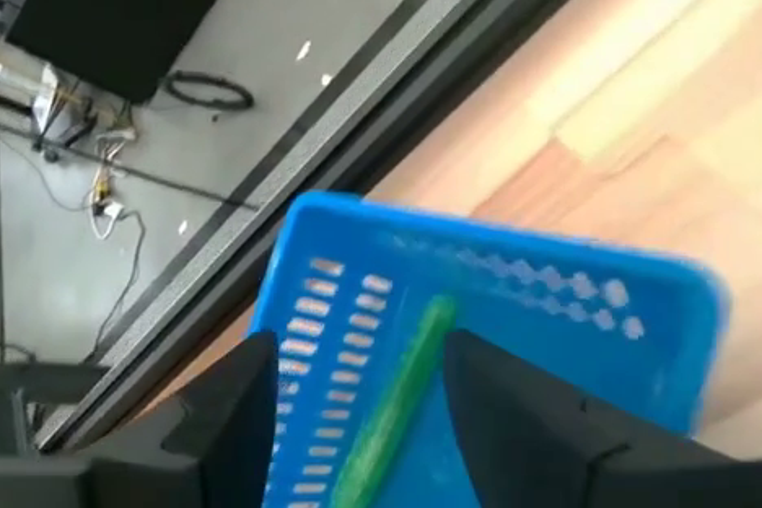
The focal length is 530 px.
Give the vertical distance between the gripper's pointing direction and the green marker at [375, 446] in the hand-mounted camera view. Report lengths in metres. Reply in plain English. Moving 0.06 m down aligns it.
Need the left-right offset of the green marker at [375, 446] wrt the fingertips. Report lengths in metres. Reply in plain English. 0.01 m right.
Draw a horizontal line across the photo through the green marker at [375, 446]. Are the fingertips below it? No.
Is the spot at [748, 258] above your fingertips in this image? Yes.
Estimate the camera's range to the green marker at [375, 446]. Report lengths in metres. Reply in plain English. Approximately 0.18 m.
